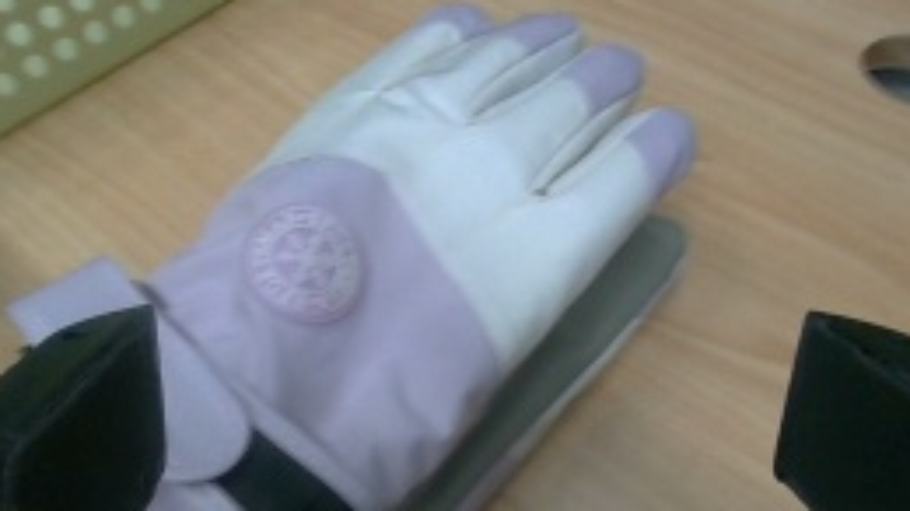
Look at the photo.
1. If this photo were printed as a transparency, would the round lilac badge appear on the left or right when viewed face-down?
right
2. Measuring x from the photo's centre, increasing to the right, is the round lilac badge's horizontal error negative or positive?
negative
